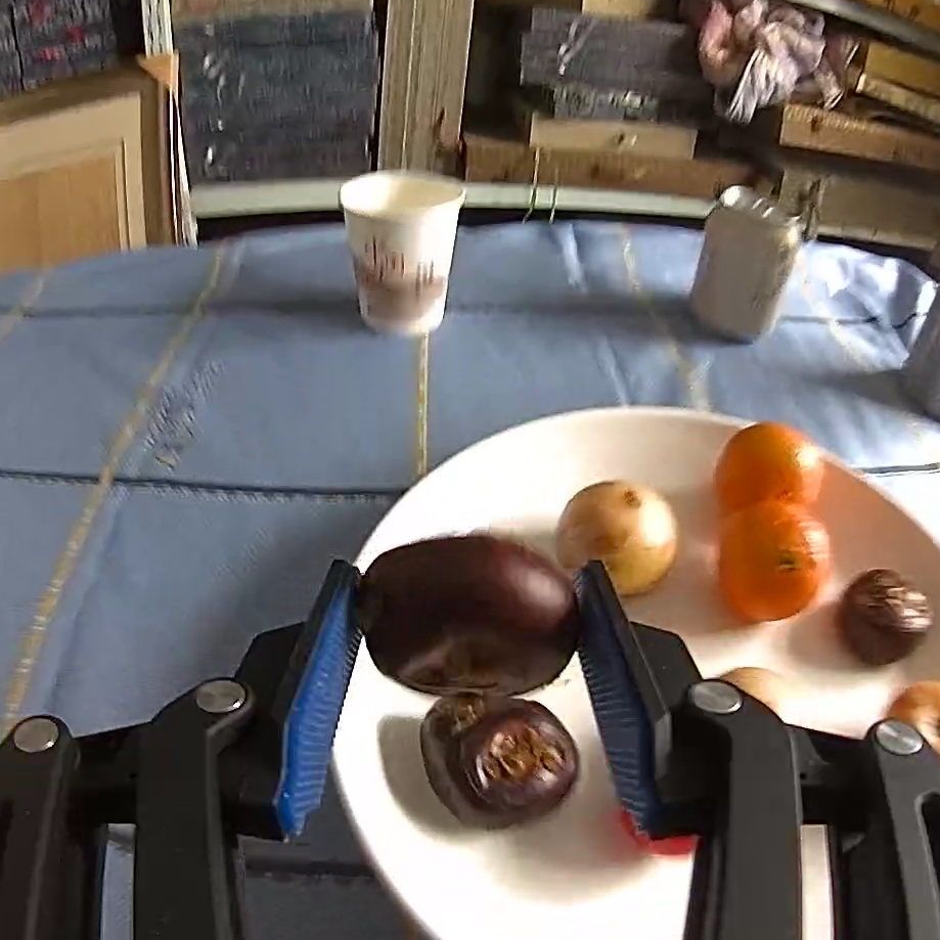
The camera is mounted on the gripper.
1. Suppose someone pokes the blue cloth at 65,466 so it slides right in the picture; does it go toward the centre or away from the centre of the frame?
toward the centre
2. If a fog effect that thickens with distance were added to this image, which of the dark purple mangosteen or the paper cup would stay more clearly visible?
the dark purple mangosteen
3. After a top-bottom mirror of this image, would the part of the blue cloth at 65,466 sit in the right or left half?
left
